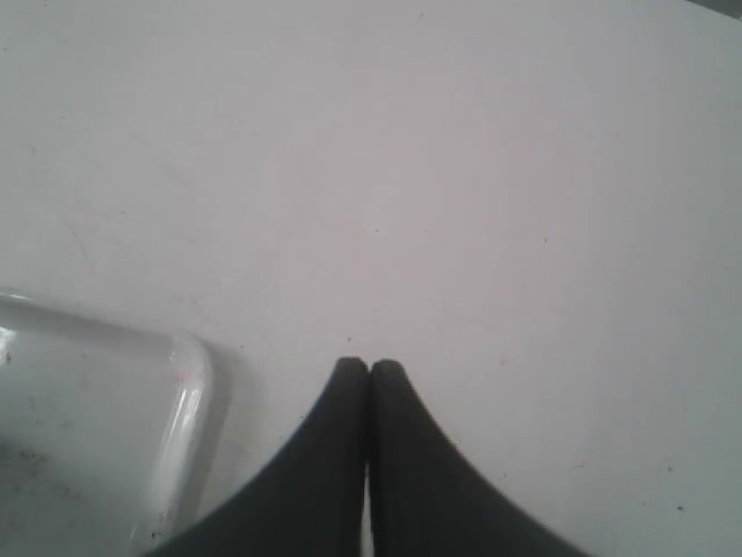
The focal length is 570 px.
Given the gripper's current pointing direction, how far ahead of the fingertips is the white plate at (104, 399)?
0.154 m
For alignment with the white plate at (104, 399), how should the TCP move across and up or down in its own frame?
Left: 0.135 m and down: 0.103 m
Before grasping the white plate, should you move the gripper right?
Nope
